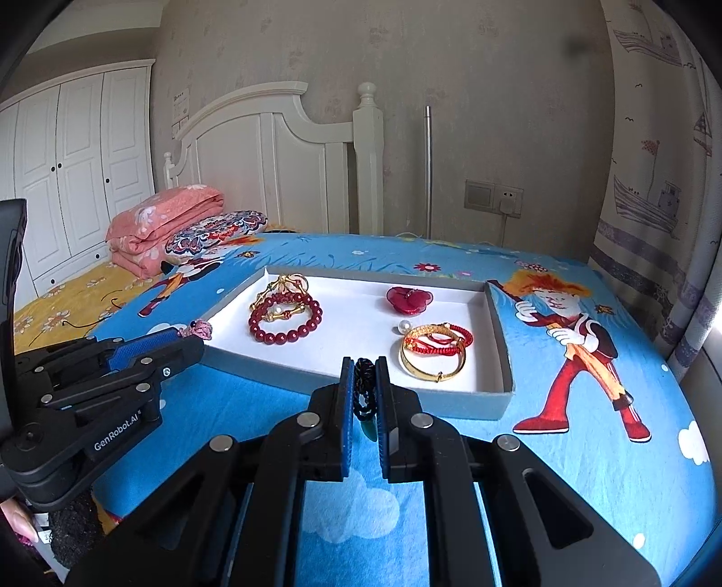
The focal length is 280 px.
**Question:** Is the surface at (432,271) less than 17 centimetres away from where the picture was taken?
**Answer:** no

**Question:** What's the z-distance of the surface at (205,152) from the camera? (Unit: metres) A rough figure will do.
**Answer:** Looks like 1.11 metres.

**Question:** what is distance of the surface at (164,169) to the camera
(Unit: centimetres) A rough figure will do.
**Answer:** It's roughly 137 centimetres from the lens.

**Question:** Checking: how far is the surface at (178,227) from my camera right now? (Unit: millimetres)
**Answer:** Roughly 969 millimetres.

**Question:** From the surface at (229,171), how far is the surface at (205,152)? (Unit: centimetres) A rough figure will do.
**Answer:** Approximately 25 centimetres.

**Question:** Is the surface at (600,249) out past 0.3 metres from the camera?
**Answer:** yes

